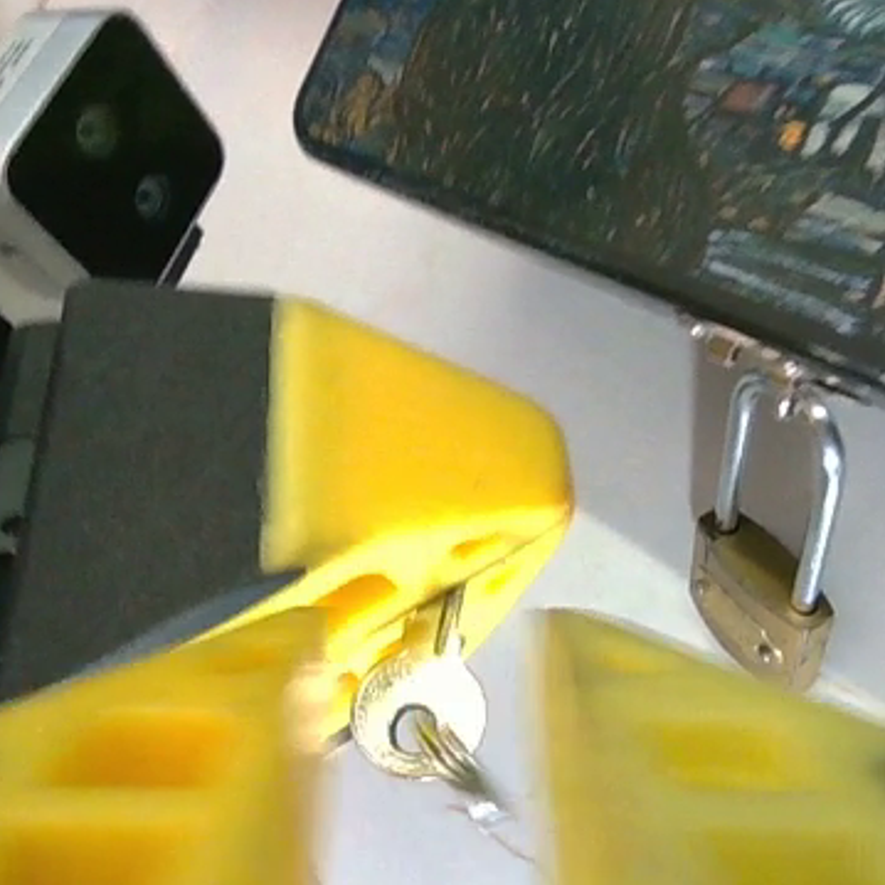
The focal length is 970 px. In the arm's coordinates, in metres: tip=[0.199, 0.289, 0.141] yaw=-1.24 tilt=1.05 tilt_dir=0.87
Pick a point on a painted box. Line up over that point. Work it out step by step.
Painted box: pixel (822, 40)
Going straight down, the gripper lands at: (882, 675)
Gap right in the image ≈ 0.033 m (measured in the arm's xy plane; from this camera angle, the point appears left of the landing spot)
Gap up in the image ≈ 0.081 m
Image right, in the arm's axes = (cos(yaw), sin(yaw)) = (cos(-1.24), sin(-1.24)) = (0.325, -0.946)
Image up, in the arm's axes = (-sin(yaw), cos(yaw)) = (0.946, 0.325)
Move = gap right · image right + gap up · image up = 0.033 · (0.325, -0.946) + 0.081 · (0.946, 0.325) = (0.087, -0.005) m
New position = tip + move = (0.199, 0.289) + (0.087, -0.005) = (0.286, 0.284) m
Length of the move = √(0.087² + (-0.005)²) = 0.087 m
Lined up to begin with (within 0.02 m)? 0.087 ≥ 0.02, so no
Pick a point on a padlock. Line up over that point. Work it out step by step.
Padlock: pixel (765, 600)
Going straight down, the gripper lands at: (882, 675)
Gap right in the image ≈ -0.011 m
Gap up in the image ≈ 0.012 m
Image right, in the arm's axes = (cos(yaw), sin(yaw)) = (cos(-1.24), sin(-1.24)) = (0.325, -0.946)
Image up, in the arm's axes = (-sin(yaw), cos(yaw)) = (0.946, 0.325)
Move = gap right · image right + gap up · image up = -0.011 · (0.325, -0.946) + 0.012 · (0.946, 0.325) = (0.008, 0.014) m
New position = tip + move = (0.199, 0.289) + (0.008, 0.014) = (0.207, 0.303) m
Length of the move = √(0.008² + 0.014²) = 0.016 m
Lined up to begin with (within 0.02 m)? 0.016 < 0.02, so yes
